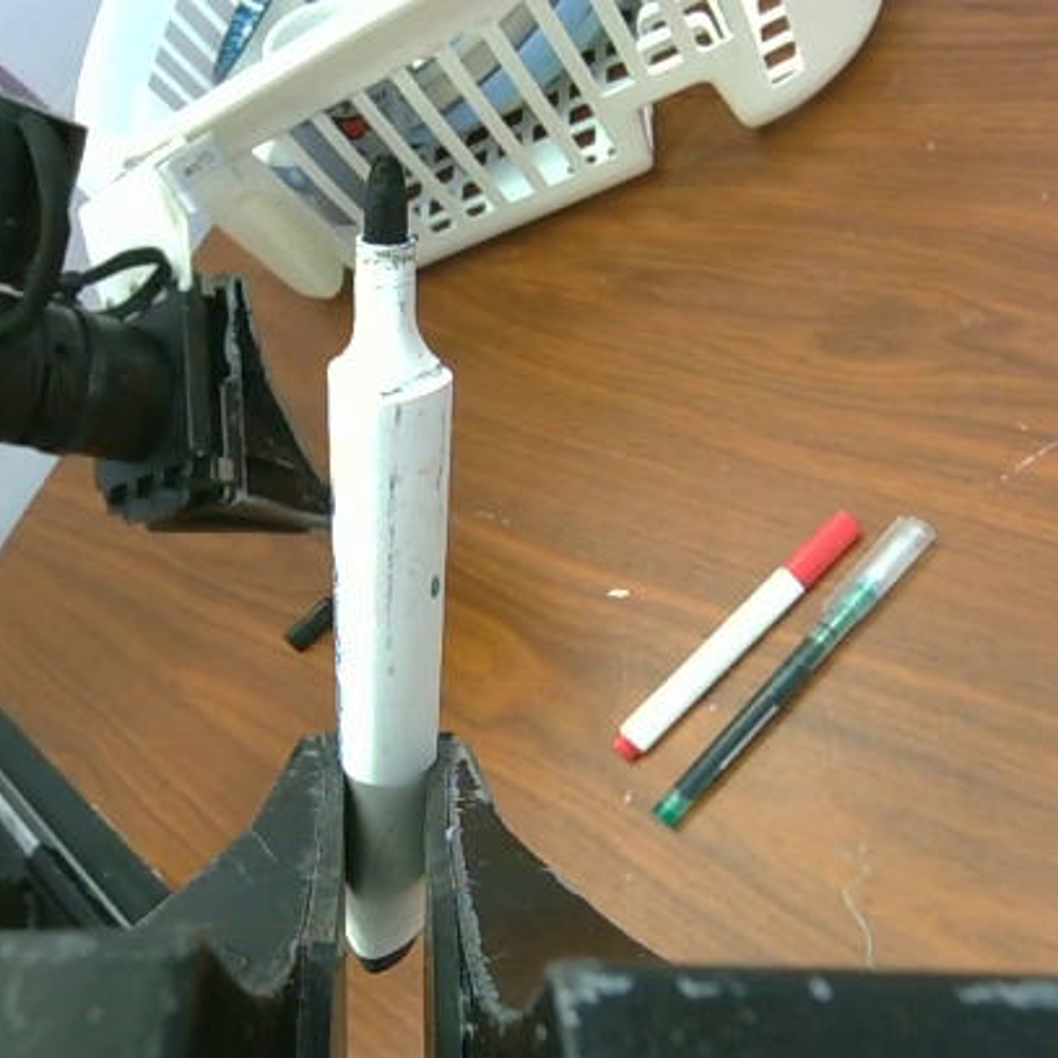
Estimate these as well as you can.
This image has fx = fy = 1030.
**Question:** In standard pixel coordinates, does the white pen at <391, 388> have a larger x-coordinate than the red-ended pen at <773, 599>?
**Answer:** no

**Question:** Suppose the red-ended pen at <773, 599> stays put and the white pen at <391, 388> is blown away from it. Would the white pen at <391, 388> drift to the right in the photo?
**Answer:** no

